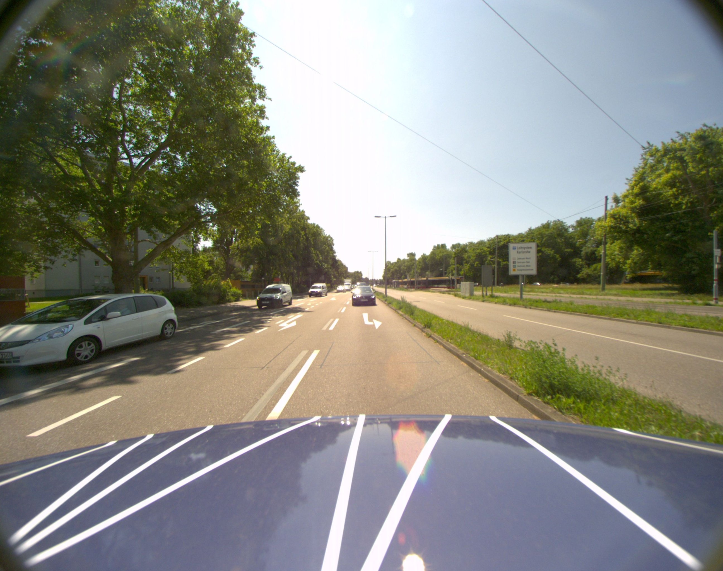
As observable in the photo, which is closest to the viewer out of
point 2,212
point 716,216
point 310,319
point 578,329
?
point 578,329

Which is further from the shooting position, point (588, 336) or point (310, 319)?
point (310, 319)

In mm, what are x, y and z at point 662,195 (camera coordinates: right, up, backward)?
(29197, 9009, -24756)

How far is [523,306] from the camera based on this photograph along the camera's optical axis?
16704 millimetres

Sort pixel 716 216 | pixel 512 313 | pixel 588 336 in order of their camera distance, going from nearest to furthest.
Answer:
pixel 588 336, pixel 512 313, pixel 716 216

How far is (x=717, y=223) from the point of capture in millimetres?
20191

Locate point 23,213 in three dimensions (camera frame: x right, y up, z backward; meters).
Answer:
(-17.63, 3.87, -13.20)

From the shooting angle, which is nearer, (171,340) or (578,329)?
(171,340)

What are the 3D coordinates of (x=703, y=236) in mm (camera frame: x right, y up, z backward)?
(28846, 4378, -21508)

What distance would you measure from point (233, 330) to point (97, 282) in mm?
49510

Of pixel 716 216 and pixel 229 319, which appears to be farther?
pixel 716 216

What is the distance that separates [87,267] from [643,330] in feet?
206

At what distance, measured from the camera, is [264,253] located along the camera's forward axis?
127 feet

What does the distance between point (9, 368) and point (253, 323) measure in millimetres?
7361

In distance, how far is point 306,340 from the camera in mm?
8006

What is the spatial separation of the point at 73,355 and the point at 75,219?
773 inches

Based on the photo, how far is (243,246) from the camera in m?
36.8

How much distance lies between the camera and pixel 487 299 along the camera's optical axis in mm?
22957

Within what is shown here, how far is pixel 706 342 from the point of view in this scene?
7149 mm

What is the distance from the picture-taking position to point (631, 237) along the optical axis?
23996 mm

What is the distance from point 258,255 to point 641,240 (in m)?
40.9

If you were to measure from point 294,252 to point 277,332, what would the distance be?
121ft

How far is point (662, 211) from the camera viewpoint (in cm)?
2342
